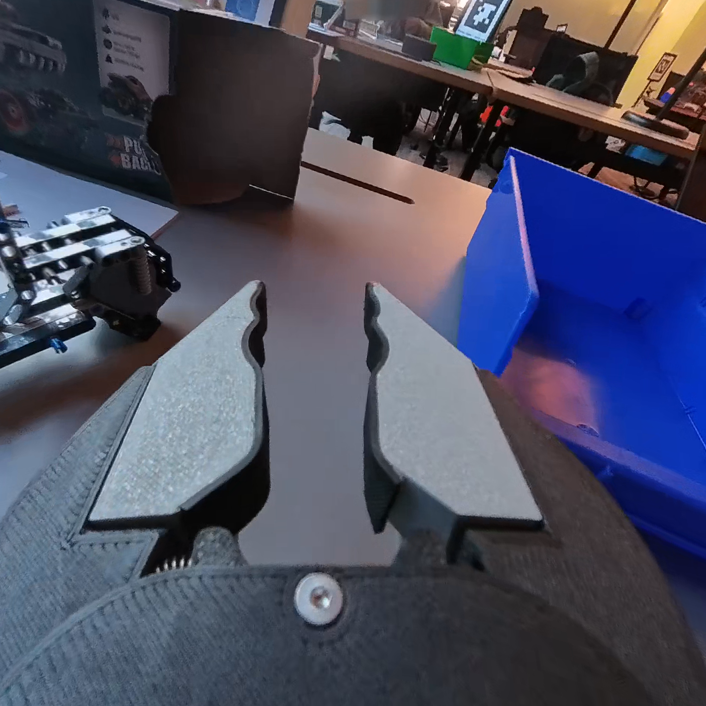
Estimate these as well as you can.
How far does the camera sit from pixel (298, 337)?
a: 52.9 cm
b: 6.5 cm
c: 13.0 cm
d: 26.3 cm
d
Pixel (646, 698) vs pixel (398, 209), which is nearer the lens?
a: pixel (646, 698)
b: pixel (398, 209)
a
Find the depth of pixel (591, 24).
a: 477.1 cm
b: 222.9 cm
a
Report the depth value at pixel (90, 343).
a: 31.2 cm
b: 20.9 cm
b
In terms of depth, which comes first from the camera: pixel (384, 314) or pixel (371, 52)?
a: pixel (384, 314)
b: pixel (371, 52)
a
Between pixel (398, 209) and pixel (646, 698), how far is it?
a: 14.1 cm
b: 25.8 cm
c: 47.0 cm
c
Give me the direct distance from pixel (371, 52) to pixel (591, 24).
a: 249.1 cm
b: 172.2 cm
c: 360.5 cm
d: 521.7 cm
d
